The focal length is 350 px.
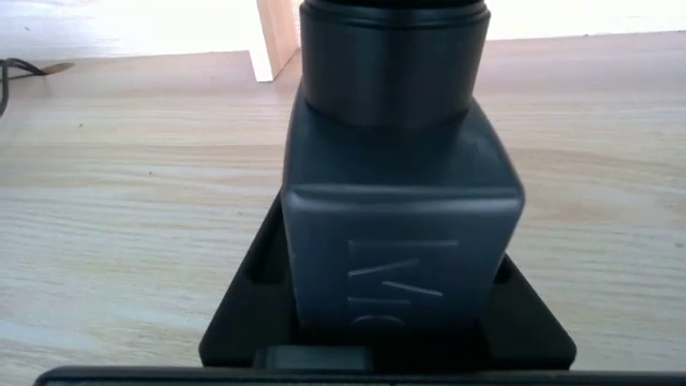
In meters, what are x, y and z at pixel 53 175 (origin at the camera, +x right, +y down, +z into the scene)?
(-0.230, -0.016, 0.280)

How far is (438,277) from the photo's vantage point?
0.202 feet

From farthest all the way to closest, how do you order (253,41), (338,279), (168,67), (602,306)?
(168,67), (253,41), (602,306), (338,279)

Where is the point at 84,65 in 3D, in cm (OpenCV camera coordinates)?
(-37.1, -18.7, 50.5)

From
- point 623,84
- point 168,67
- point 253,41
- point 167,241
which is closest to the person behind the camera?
point 167,241

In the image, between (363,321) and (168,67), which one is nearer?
(363,321)

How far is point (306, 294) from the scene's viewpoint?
0.214 feet

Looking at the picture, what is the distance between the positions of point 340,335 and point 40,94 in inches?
21.56

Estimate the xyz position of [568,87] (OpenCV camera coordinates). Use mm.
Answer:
(187, -89, 290)

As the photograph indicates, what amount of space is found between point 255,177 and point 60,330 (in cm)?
13.0

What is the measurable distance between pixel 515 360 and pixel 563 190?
16.6 centimetres

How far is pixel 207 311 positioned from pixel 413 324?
12.2 centimetres

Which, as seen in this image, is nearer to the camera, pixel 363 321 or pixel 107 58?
pixel 363 321

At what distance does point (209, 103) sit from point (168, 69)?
14.9 cm

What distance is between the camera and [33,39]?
0.52m

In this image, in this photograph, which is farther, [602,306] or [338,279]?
[602,306]

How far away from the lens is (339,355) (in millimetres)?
62

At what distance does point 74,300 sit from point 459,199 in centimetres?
20.2

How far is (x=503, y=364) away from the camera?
0.07 m

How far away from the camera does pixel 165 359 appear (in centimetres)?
14.5

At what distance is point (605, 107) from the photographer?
26.0 centimetres

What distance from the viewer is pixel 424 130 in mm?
63

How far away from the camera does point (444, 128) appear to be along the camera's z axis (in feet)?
0.21
